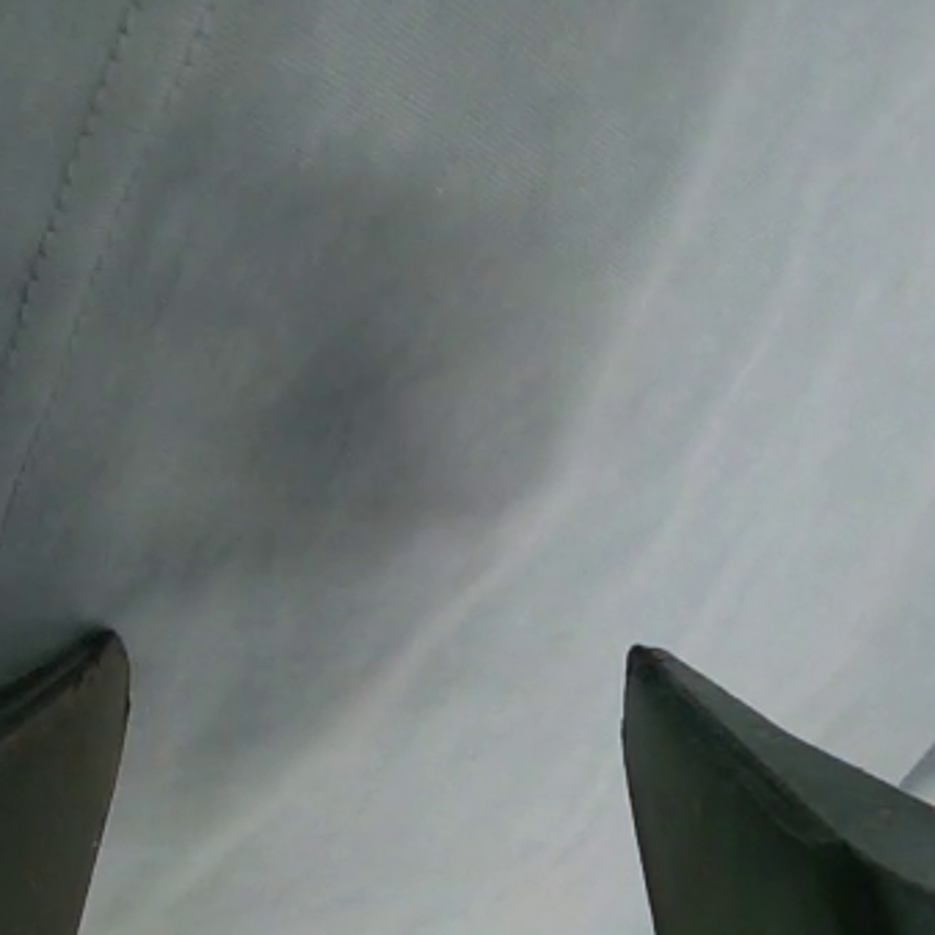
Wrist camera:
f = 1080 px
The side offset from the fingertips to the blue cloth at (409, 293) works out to 5 mm to the right.
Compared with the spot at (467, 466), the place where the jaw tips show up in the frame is lower.
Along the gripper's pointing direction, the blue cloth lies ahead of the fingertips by 35 mm.
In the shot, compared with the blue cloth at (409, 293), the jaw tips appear lower.
